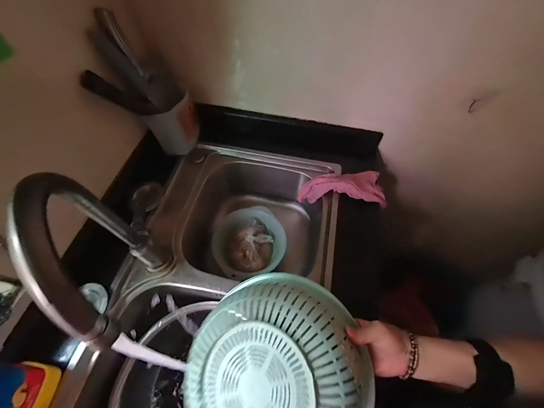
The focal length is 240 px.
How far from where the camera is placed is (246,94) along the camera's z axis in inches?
26.43

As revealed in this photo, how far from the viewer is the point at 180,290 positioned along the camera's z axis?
50.0cm

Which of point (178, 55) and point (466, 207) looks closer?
point (178, 55)

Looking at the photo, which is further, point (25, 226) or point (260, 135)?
point (260, 135)

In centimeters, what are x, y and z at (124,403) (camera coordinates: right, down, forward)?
(-27.9, 37.7, 45.9)

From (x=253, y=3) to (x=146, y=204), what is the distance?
0.505m

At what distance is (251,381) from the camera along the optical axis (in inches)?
11.47

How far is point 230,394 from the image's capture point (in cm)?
29.6

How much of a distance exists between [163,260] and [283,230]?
0.305m

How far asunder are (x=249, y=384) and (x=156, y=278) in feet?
0.996

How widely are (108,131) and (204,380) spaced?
0.491 meters

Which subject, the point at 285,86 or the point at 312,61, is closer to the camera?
the point at 312,61

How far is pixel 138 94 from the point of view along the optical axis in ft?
1.685

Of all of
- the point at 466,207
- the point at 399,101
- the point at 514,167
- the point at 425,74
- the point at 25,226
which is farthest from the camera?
the point at 466,207

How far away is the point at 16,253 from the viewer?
16.8cm

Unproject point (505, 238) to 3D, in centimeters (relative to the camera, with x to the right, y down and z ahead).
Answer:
(98.9, 14.8, 102.5)

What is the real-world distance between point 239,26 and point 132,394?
32.41 inches

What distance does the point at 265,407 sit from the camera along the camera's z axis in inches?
11.01

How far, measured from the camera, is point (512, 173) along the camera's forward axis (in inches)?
30.53

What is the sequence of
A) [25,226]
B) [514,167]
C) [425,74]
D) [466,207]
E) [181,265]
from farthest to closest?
1. [466,207]
2. [514,167]
3. [425,74]
4. [181,265]
5. [25,226]

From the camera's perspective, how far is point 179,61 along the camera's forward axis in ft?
1.941

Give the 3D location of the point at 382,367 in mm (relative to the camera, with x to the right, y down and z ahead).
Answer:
(153, 225, 334)

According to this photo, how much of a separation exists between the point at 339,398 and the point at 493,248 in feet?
4.046
